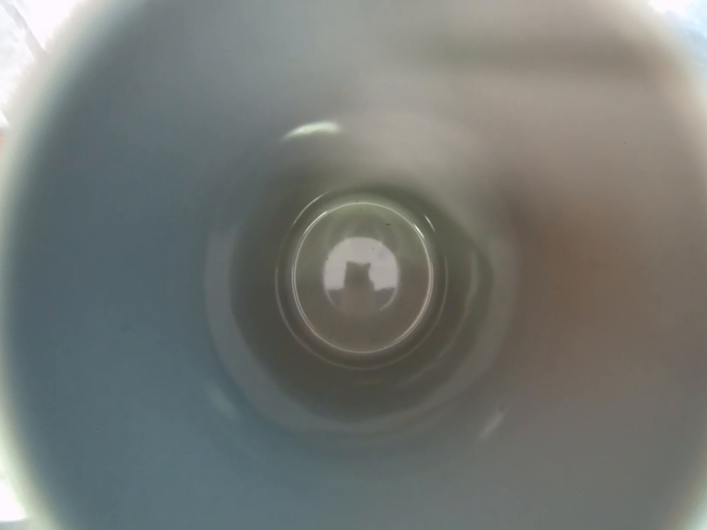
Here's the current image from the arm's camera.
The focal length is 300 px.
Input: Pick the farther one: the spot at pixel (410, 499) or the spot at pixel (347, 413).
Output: Farther: the spot at pixel (347, 413)
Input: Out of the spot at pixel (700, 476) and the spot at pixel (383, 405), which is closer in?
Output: I'd say the spot at pixel (700, 476).
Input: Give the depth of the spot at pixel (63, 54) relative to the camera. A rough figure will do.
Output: I'd say 67 mm.
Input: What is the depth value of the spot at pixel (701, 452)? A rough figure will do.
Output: Roughly 60 mm.
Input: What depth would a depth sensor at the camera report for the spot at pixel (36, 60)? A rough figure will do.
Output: The spot at pixel (36, 60) sits about 66 mm away.
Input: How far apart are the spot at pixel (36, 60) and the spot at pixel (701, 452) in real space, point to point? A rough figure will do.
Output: Close to 161 mm.
